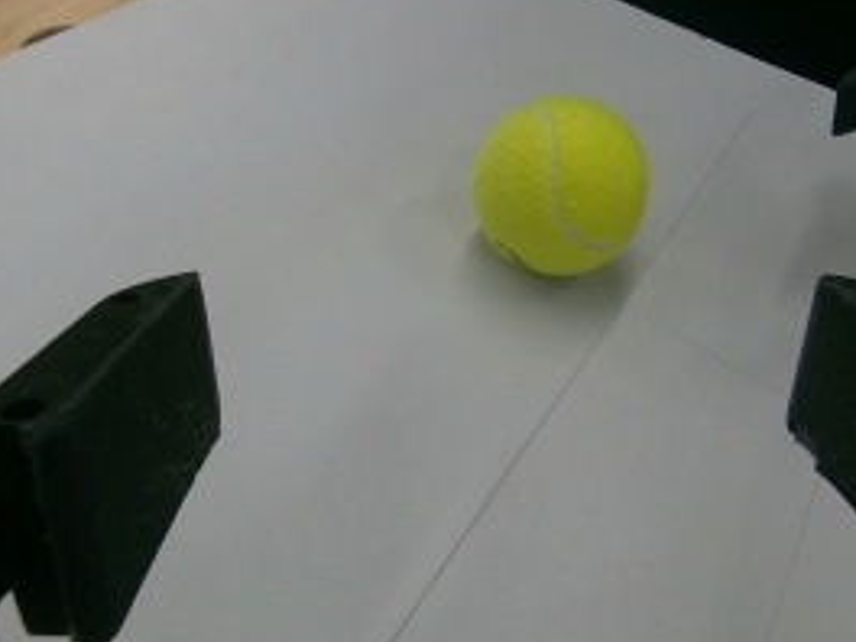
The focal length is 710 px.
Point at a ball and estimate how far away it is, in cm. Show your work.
Pixel: (559, 186)
Edge pixels: (559, 95), (559, 277)
Size in pixels = 277 - 95 = 182 px
True size ≈ 6.5 cm
Distance from the camera = focal length × true size / size in pixels = 710 × 6.5 / 182 = 25.4 cm
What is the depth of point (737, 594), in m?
0.217
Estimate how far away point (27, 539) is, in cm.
7.0
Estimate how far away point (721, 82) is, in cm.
41.3
